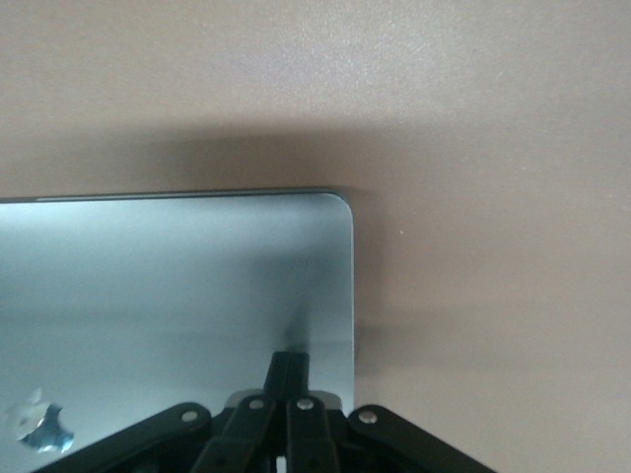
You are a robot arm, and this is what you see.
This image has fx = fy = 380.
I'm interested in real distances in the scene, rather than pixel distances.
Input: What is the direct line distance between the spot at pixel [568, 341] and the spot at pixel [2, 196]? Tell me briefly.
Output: 25.6 cm or so.
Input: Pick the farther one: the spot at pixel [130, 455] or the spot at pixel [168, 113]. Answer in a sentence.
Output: The spot at pixel [168, 113] lies farther out.
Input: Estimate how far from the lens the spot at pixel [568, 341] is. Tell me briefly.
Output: Somewhere near 17.5 cm.
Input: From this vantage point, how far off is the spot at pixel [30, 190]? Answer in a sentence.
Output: The depth is 15.7 cm.
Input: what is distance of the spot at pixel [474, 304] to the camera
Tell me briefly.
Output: Depth: 16.9 cm.
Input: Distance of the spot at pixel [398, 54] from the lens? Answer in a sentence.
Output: That's 13.9 cm.
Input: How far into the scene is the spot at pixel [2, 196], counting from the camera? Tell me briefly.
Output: 15.7 cm.
